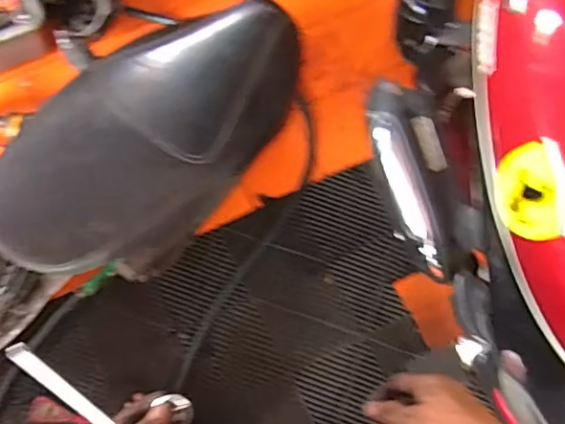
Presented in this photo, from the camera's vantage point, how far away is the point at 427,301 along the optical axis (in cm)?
136.8

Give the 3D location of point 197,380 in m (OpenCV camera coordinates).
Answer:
(-0.200, 0.397, 1.258)

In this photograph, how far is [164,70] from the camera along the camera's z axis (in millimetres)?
1107

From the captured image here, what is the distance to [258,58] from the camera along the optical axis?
1.17m

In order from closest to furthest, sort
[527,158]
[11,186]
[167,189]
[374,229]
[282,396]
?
1. [527,158]
2. [11,186]
3. [167,189]
4. [282,396]
5. [374,229]

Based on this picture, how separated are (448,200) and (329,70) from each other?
0.59m

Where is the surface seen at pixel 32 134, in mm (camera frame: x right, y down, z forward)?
(-449, -137, 976)

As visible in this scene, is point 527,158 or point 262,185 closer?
point 527,158

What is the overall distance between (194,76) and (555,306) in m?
0.76

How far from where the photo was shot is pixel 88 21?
1.43m

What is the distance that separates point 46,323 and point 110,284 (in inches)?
7.03

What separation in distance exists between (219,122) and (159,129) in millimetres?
122

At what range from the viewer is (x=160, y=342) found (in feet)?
4.17

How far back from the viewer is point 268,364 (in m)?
1.29

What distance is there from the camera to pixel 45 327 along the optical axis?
1.24m

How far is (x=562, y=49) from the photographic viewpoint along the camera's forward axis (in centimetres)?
72.7

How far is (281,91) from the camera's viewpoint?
1198mm

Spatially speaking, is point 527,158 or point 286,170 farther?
point 286,170

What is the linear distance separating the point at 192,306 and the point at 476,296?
0.63 meters

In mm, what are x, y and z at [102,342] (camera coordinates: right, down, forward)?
(-429, 311, 1266)

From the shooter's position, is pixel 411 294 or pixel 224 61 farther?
pixel 411 294

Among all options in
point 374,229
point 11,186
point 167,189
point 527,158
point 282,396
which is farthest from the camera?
point 374,229

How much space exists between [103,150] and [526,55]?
0.68 meters
